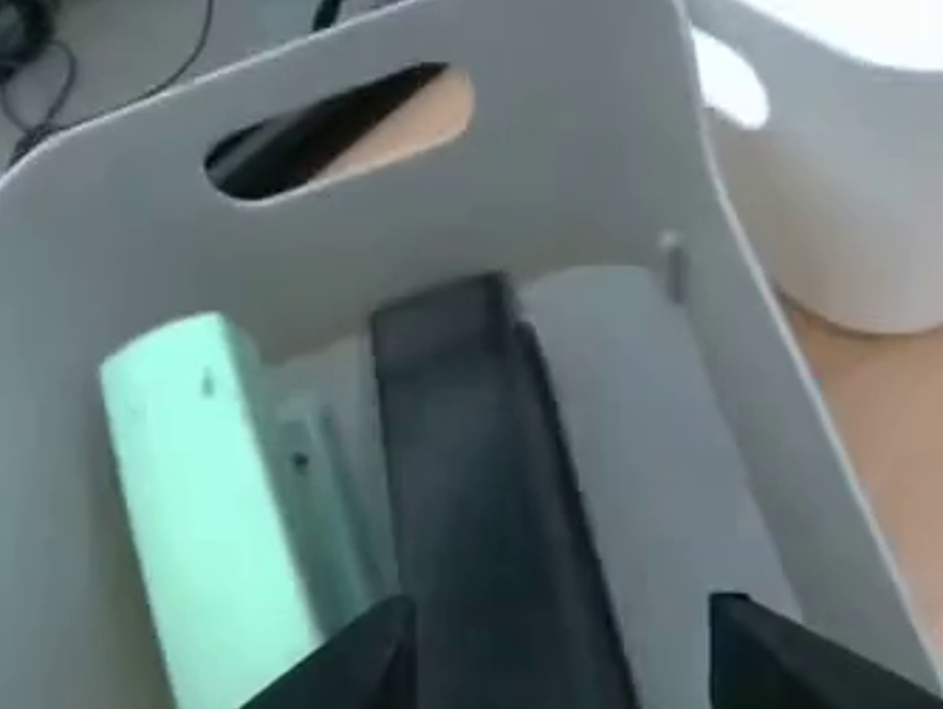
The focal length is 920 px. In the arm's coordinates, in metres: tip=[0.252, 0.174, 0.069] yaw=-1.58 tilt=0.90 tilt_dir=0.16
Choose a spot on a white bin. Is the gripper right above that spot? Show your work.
White bin: pixel (568, 187)
Going straight down, the gripper lands at: (585, 691)
Error right in the picture: about 0.002 m
Error up in the picture: about 0.118 m
Picture right, in the arm's axes = (cos(yaw), sin(yaw)) = (cos(-1.58), sin(-1.58)) = (-0.009, -1.000)
Picture up, in the arm's axes = (-sin(yaw), cos(yaw)) = (1.000, -0.009)
Move = error right * picture right + error up * picture up = 0.002 * (-0.009, -1.000) + 0.118 * (1.000, -0.009) = (0.118, -0.003) m
New position = tip + move = (0.252, 0.174) + (0.118, -0.003) = (0.370, 0.171) m
Length of the move = sqrt(0.118^2 + (-0.003)^2) = 0.118 m
Lined up (within 0.02 m)? 0.118 >= 0.02, so no
